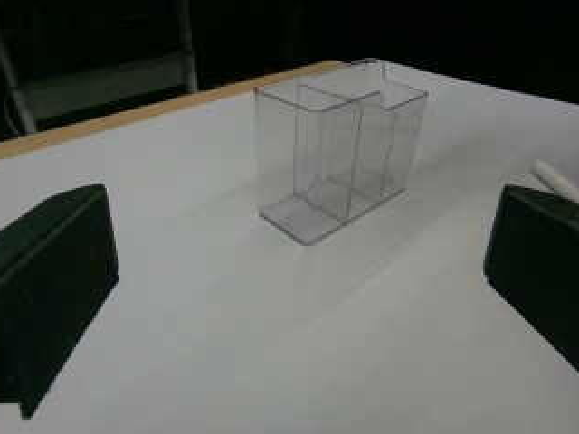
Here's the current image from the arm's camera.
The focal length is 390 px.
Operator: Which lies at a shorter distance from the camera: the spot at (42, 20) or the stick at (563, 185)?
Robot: The stick at (563, 185).
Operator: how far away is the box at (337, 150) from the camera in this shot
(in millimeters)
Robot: 259 millimeters.
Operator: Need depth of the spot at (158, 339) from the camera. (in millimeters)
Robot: 222 millimeters.
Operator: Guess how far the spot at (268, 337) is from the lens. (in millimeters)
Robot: 224 millimeters.
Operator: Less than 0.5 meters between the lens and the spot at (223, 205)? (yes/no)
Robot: Yes.
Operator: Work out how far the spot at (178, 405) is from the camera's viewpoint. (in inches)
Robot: 7.5 inches.
